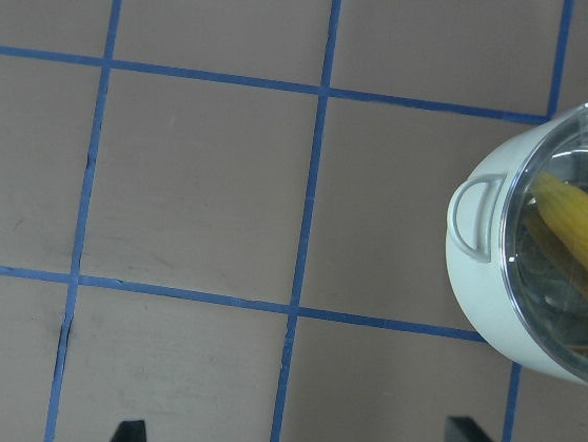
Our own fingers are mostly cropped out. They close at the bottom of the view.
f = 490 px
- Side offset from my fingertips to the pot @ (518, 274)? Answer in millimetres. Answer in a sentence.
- I need to move sideways to line up with the pot @ (518, 274), and the move is 199 millimetres to the right.
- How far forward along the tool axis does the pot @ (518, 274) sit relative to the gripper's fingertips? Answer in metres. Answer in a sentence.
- The gripper's remaining advance to be level with the pot @ (518, 274) is 0.231 metres.
